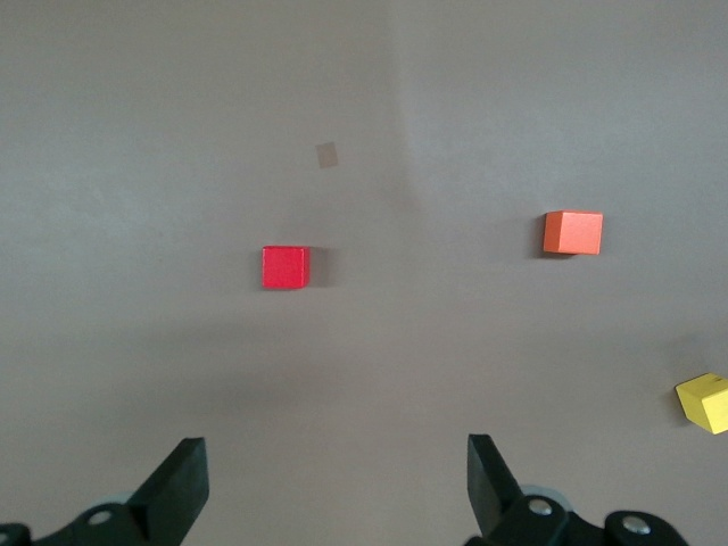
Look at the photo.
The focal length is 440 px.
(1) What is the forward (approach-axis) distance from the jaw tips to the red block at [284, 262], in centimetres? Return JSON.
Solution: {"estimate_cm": 36.1}
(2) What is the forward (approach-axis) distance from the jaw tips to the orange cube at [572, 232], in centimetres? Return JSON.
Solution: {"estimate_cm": 35.4}
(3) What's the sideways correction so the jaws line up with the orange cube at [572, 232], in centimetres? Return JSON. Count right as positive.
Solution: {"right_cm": 24.7}
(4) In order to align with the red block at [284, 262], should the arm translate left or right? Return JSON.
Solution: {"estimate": "left"}
